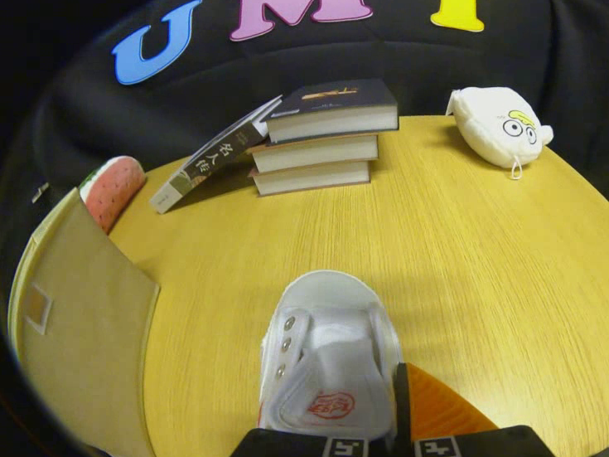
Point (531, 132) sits 26.4 centimetres from the camera.
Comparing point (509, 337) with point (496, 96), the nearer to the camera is point (509, 337).
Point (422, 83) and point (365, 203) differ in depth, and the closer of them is point (365, 203).
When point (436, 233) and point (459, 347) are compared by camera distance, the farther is point (436, 233).
